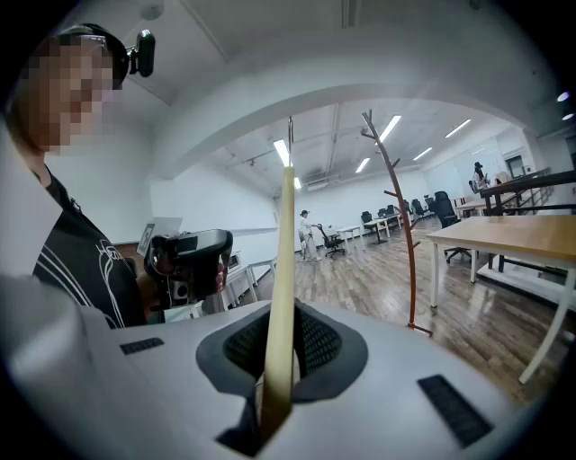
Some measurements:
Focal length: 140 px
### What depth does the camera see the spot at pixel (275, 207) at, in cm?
about 651.3 cm

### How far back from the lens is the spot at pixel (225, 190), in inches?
about 109.8 in

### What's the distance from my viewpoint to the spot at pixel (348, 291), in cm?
about 185.3 cm

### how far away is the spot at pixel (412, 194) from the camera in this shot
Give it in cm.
about 486.2 cm

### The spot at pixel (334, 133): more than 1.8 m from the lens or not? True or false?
true

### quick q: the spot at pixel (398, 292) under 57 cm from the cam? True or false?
false

